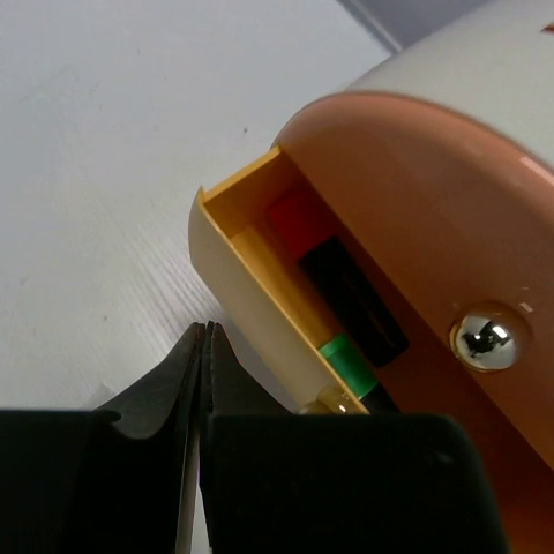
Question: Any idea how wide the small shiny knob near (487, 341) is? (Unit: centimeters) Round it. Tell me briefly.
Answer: I'd estimate 2 cm.

